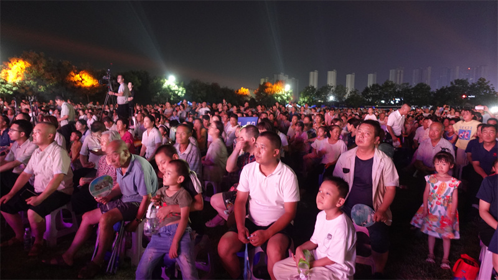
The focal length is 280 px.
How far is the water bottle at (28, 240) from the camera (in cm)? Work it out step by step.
Opposite edges: (27, 227), (27, 251)
Physical span ≈ 29.1 cm
Span in the image = 251 - 227 = 24 px
Depth = focal length * physical span / span in the image = 280 * 29.1 / 24 = 339.5 cm
